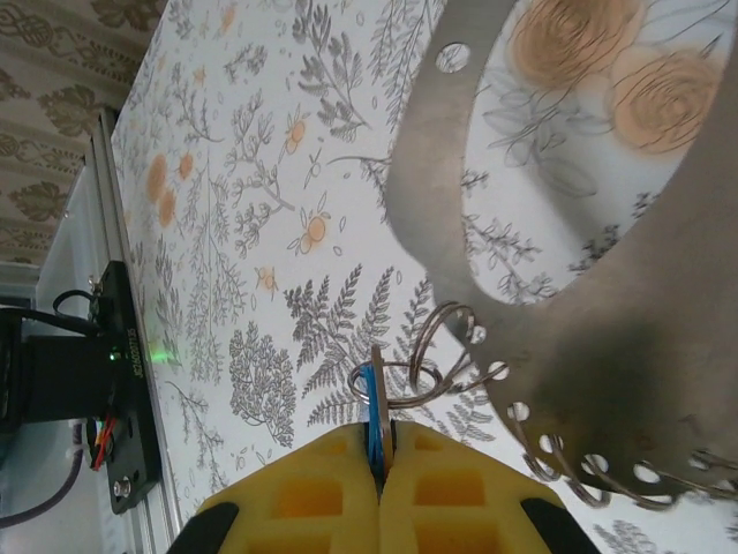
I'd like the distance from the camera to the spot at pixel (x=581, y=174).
Roughly 13.3 centimeters

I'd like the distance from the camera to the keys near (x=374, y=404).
Roughly 8.2 centimeters

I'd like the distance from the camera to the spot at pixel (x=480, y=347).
Roughly 15.0 centimeters

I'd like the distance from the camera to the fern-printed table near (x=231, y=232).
Roughly 27.3 centimeters

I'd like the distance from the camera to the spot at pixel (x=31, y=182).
Roughly 54.0 centimeters

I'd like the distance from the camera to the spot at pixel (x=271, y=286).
Roughly 23.6 centimeters

